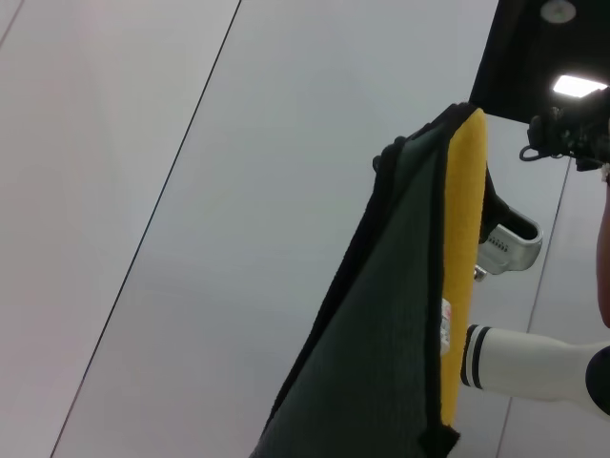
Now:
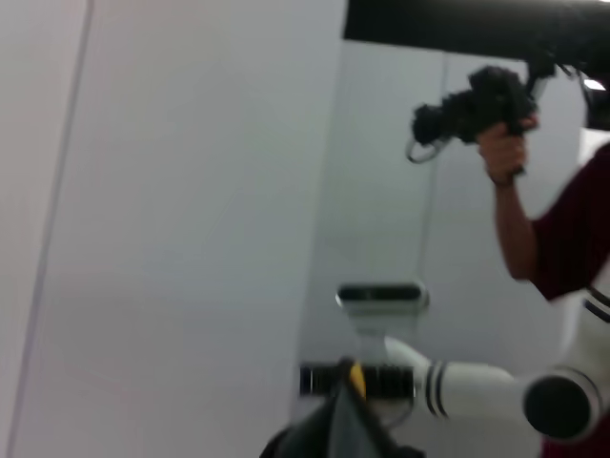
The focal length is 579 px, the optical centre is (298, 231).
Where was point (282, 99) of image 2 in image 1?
[409, 115]
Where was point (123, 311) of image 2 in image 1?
[206, 291]
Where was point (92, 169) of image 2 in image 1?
[209, 148]
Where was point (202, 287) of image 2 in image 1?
[290, 284]
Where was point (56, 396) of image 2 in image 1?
[121, 362]
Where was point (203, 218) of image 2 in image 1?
[305, 214]
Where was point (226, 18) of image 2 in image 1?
[366, 32]
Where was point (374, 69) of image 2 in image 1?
[498, 136]
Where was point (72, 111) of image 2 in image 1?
[203, 91]
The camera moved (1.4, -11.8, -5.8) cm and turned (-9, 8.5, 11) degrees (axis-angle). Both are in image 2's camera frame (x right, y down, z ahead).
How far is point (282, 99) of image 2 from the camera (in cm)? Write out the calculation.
In image 1: (409, 115)
Lens distortion: small
With the camera's turn undone = (409, 115) rotated by (9, -8.5, -11) degrees = (292, 8)
Disparity in y = 8 - 99 = -91 px
Pixels from centre = 8 - 231 = -223 px
Depth = (focal length * move down - pixels from centre * move ahead) / disparity = (579 * (-11.8) - (-223) * (-5.8)) / (-91) = (-6832.2 - 1293.4) / (-91) = -8125.6 / (-91) = 89.3 cm
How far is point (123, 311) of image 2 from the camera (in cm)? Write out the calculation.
In image 1: (206, 291)
Lens distortion: small
With the camera's turn undone = (206, 291) rotated by (9, -8.5, -11) degrees = (121, 226)
Disparity in y = 226 - 311 = -85 px
Pixels from centre = 226 - 231 = -5 px
Depth = (focal length * move down - pixels from centre * move ahead) / disparity = (579 * (-11.8) - (-5) * (-5.8)) / (-85) = (-6832.2 - 29) / (-85) = -6861.2 / (-85) = 80.7 cm
